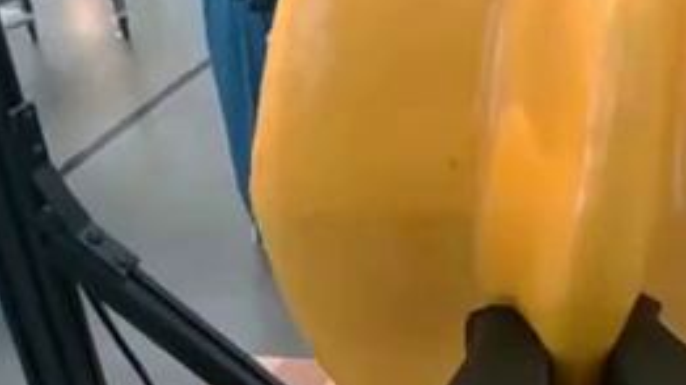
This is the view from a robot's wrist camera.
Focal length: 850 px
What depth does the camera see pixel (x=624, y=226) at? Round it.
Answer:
9 cm
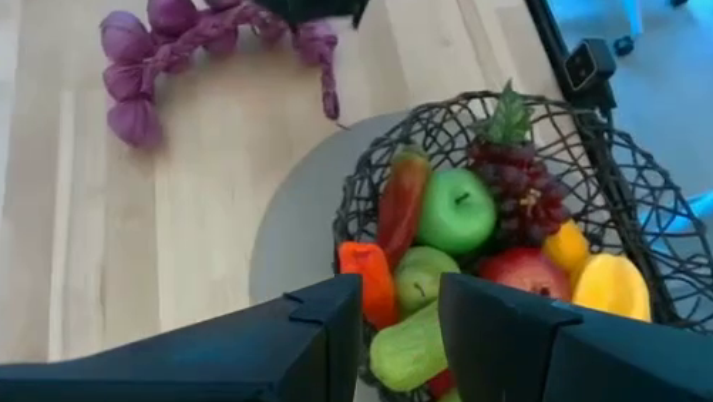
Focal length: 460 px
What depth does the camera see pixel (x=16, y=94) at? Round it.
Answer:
49 cm
